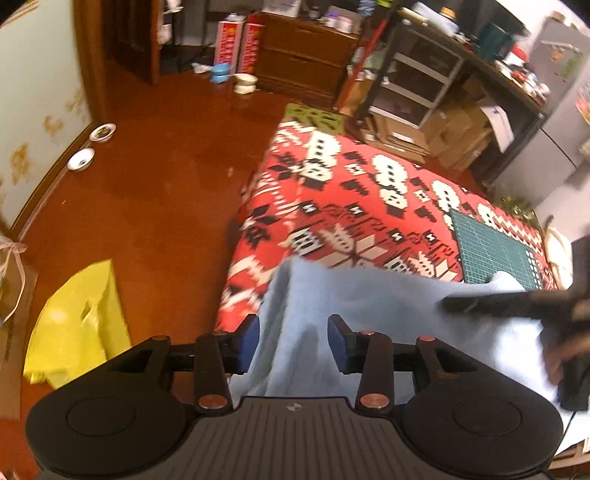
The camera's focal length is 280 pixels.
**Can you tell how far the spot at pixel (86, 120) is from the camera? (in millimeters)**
The spot at pixel (86, 120) lies at roughly 869 millimeters from the camera.

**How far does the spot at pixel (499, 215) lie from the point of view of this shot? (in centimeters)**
Measured from the camera, the spot at pixel (499, 215) is 48.2 centimeters away.

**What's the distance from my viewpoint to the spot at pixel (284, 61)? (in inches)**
In this image, the depth of the spot at pixel (284, 61) is roughly 47.6 inches.

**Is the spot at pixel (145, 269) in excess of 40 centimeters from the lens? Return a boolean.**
true

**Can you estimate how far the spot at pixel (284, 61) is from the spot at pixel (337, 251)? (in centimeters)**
The segment joining the spot at pixel (337, 251) and the spot at pixel (284, 61) has a length of 138.3 centimeters.

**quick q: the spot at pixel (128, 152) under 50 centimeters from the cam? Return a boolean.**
false

